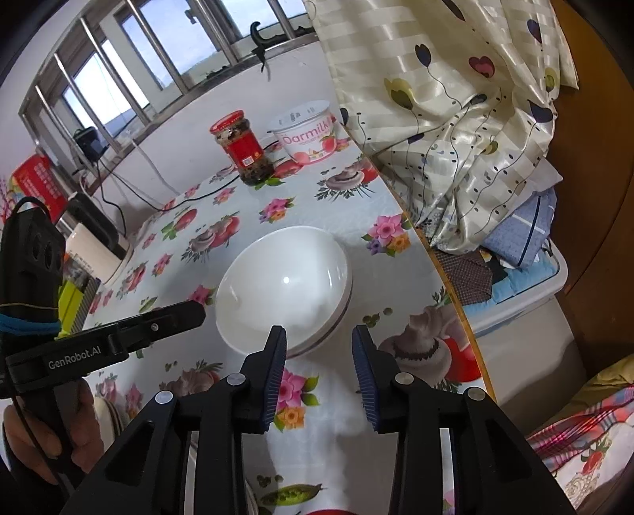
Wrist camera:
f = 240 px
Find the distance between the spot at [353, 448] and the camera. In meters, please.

0.140 meters from the camera.

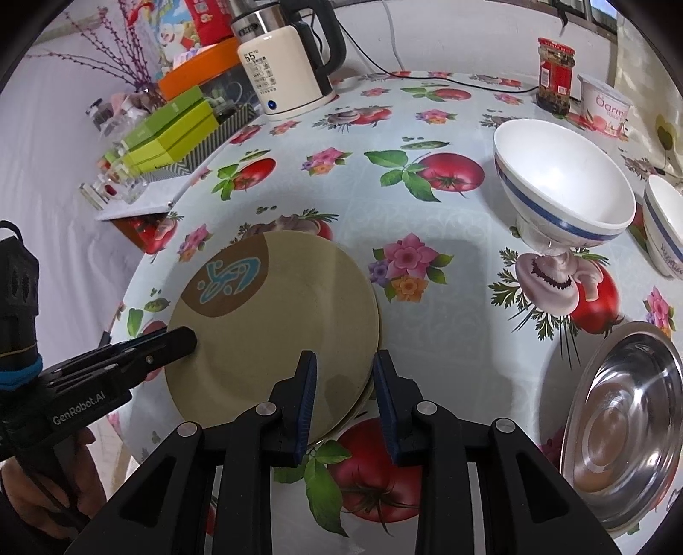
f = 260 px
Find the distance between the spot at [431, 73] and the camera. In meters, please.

0.392 meters from the camera.

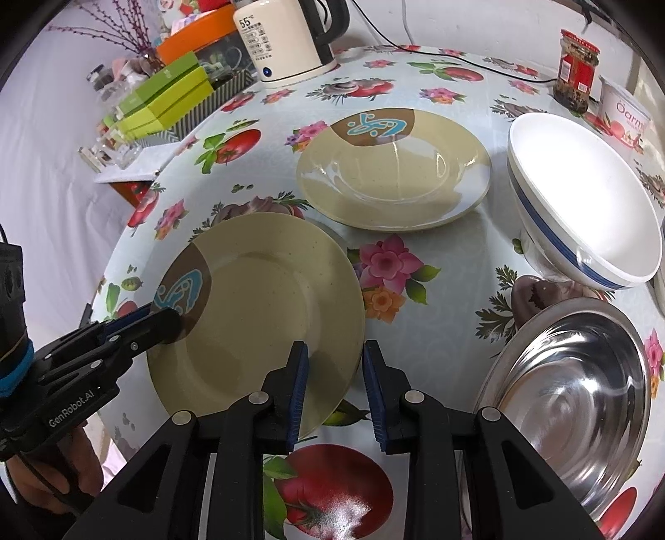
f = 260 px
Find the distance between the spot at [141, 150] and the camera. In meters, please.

0.447 meters from the camera.

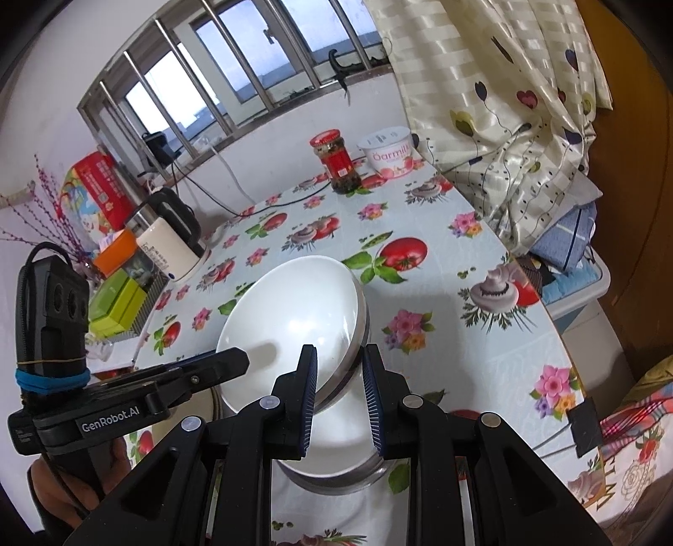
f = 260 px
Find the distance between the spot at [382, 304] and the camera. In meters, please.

0.310 meters from the camera.

